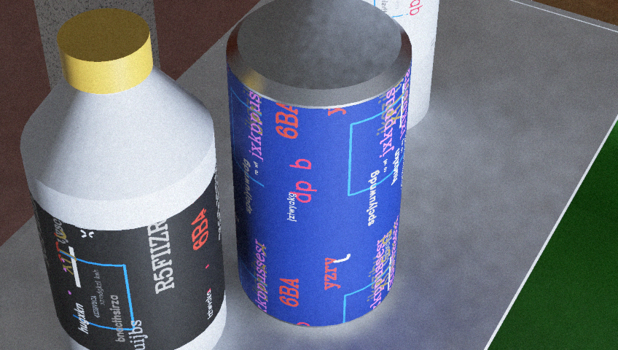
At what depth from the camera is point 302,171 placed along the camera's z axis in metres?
0.402

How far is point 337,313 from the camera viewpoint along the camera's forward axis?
1.487 ft

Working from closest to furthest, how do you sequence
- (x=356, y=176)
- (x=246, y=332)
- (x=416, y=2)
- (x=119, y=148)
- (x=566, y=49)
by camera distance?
(x=119, y=148), (x=356, y=176), (x=246, y=332), (x=416, y=2), (x=566, y=49)

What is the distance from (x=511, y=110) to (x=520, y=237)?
88mm

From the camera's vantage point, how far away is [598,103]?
1.871ft

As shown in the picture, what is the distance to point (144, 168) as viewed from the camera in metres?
0.378

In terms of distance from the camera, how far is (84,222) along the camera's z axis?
1.264 feet

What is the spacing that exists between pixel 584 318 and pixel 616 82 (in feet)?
0.433

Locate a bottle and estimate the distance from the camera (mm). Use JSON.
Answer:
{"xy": [125, 195], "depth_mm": 377}

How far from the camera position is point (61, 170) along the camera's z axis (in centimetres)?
37.9

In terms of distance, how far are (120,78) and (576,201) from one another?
0.390 m

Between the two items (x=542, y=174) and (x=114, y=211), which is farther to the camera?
(x=542, y=174)

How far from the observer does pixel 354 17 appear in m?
0.412

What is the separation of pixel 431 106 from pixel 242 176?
0.564 feet

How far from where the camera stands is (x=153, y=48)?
2159 mm

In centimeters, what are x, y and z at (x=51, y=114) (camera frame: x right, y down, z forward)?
(-8.7, -2.0, 38.4)

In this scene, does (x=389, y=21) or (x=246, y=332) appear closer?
(x=389, y=21)

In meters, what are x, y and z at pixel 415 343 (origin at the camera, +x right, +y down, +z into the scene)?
(0.042, 0.068, 0.457)
